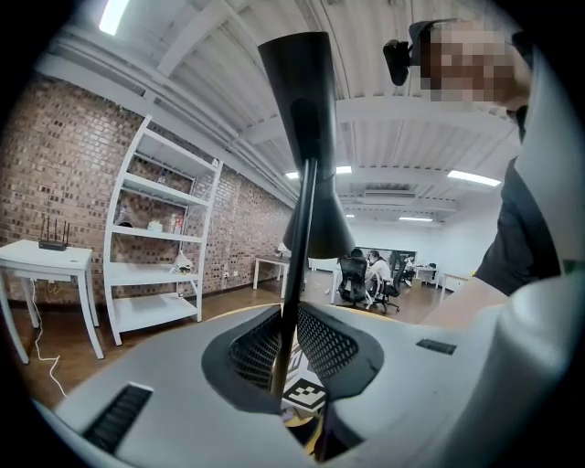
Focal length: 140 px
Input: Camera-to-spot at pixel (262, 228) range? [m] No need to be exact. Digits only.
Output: 3.3
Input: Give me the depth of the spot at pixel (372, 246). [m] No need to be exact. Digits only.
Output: 4.6
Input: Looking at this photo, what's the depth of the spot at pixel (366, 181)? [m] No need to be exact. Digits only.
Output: 2.7
